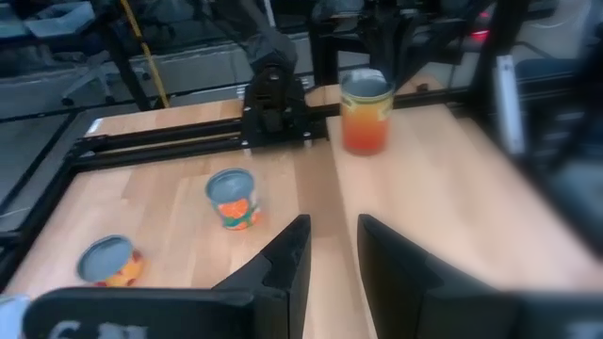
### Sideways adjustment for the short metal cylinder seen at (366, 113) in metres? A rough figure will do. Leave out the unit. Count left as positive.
-0.07

